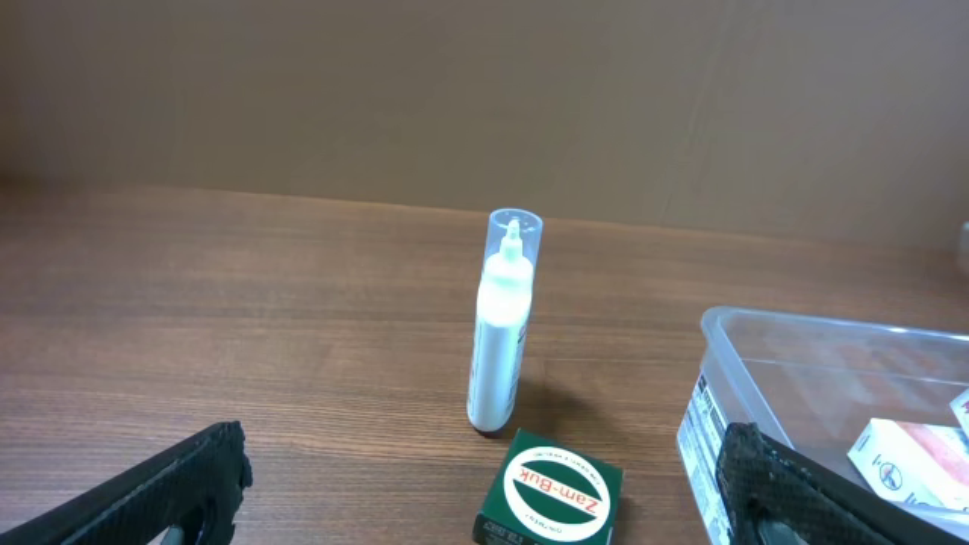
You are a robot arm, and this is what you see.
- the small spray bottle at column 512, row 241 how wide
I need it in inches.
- 1.1in
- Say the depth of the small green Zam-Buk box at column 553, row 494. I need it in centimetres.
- 25.6cm
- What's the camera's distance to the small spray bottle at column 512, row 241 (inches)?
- 10.7in
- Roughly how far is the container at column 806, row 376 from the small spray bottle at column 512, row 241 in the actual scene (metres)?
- 0.209m
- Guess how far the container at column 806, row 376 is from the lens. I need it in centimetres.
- 30.8cm
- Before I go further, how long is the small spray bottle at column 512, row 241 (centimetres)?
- 14.2cm
